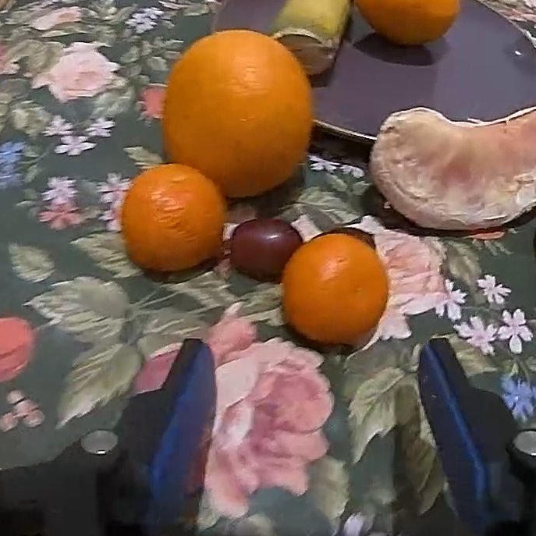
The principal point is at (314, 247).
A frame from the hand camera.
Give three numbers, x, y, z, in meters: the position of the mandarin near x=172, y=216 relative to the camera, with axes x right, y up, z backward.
(-0.046, 0.004, -0.147)
